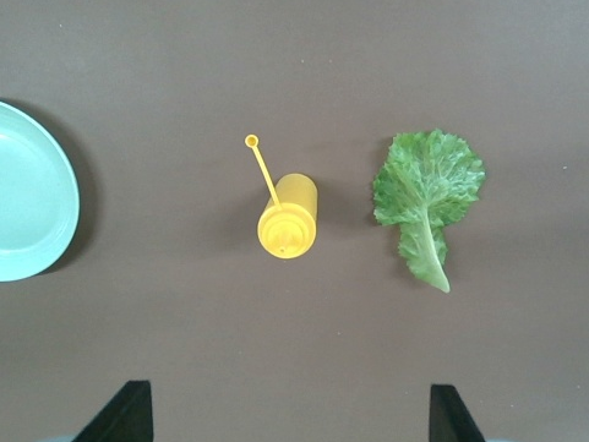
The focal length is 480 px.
From the viewpoint of this photo, point column 195, row 209 is 53.3 cm away.
From where the picture was taken, point column 52, row 277 is about 56.5 cm away.
Point column 129, row 426 is at a depth of 13.6 cm.
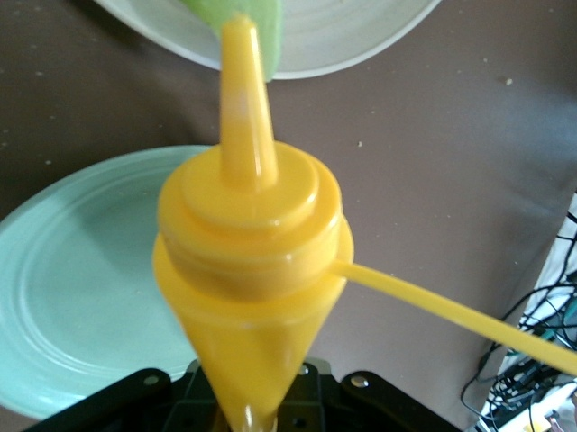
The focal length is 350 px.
From the viewpoint of this photo, point column 281, row 26 is 14.4 cm away.
From where the picture was taken, point column 164, row 158 is about 14.9 cm away.
Point column 224, row 371 is at a depth of 12.7 cm.
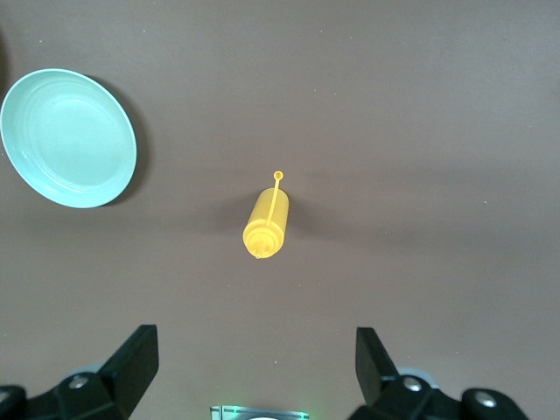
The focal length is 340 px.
From the viewpoint of this photo, point column 102, row 325 is 62.2 cm away.
From where the picture was taken, point column 341, row 242 is about 53.8 cm away.
Point column 241, row 19 is at a depth of 44.3 cm.
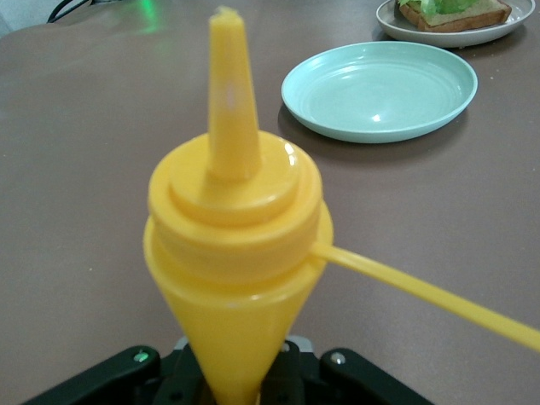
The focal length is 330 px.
From the viewpoint of this photo, point column 525, row 334 is 17.6 cm away.
From where the picture was taken, point column 142, row 243 is about 27.5 cm away.
Point column 286, row 264 is at a depth of 7.5 cm.
